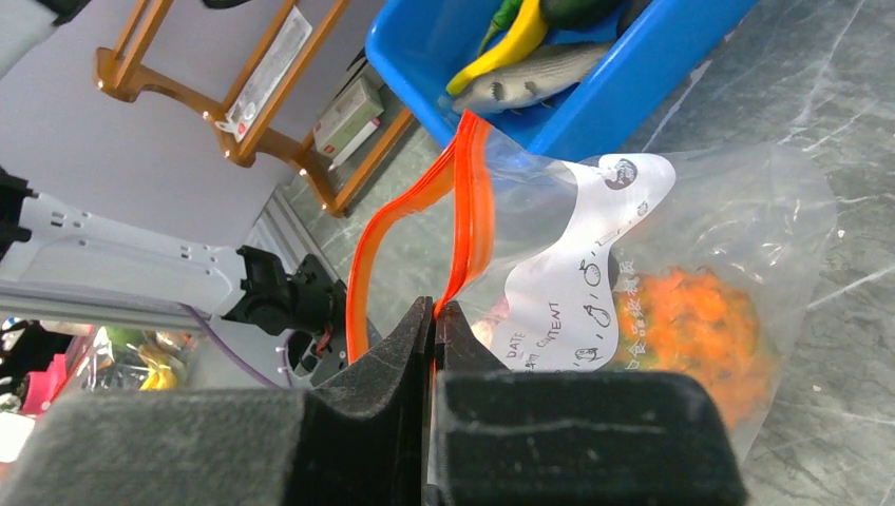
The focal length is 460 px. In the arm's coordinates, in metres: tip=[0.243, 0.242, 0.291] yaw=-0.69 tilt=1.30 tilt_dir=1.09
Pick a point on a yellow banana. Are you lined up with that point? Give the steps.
Yellow banana: at (527, 32)
Spot straight below the gripper: (663, 374)
Error right in the image ~ -0.076 m
Error up in the image ~ 0.362 m
Image right, in the arm's axes = (cos(yaw), sin(yaw)) = (cos(-0.69), sin(-0.69)) = (0.771, -0.637)
Image up, in the arm's axes = (-sin(yaw), cos(yaw)) = (0.637, 0.771)
Move = error right * image right + error up * image up = -0.076 * (0.771, -0.637) + 0.362 * (0.637, 0.771) = (0.172, 0.328) m
Target = tip + move = (0.243, 0.242) + (0.172, 0.328) = (0.415, 0.570) m
Distance to move = sqrt(0.172**2 + 0.328**2) = 0.370 m
Lined up (within 0.02 m)? 0.370 >= 0.02, so no
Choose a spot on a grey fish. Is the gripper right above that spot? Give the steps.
Grey fish: at (524, 83)
Spot straight below the gripper: (663, 374)
Error right in the image ~ -0.080 m
Error up in the image ~ 0.290 m
Image right, in the arm's axes = (cos(yaw), sin(yaw)) = (cos(-0.69), sin(-0.69)) = (0.771, -0.637)
Image up, in the arm's axes = (-sin(yaw), cos(yaw)) = (0.637, 0.771)
Move = error right * image right + error up * image up = -0.080 * (0.771, -0.637) + 0.290 * (0.637, 0.771) = (0.123, 0.275) m
Target = tip + move = (0.243, 0.242) + (0.123, 0.275) = (0.366, 0.517) m
Distance to move = sqrt(0.123**2 + 0.275**2) = 0.301 m
Lined up (within 0.02 m)? 0.301 >= 0.02, so no
